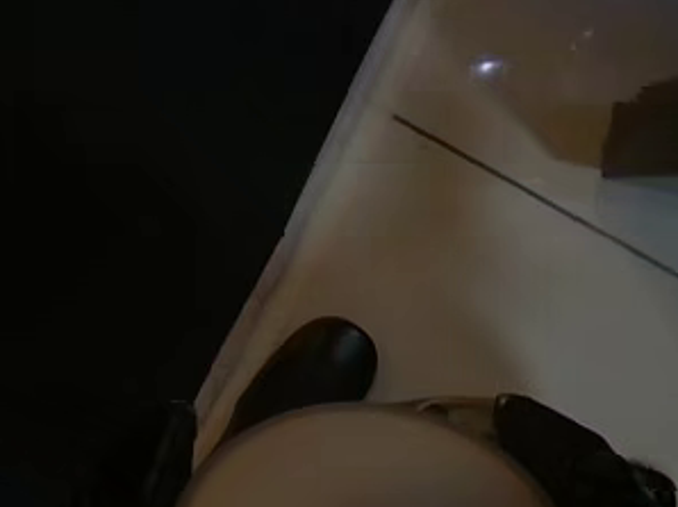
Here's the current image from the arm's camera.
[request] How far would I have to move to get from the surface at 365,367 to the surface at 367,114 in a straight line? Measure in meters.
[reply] Approximately 0.179 m.
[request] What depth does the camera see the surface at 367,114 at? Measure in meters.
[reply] 0.670 m from the camera.
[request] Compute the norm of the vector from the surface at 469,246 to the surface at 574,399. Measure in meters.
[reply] ~0.142 m
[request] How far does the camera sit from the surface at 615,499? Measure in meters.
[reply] The surface at 615,499 sits about 0.081 m away.
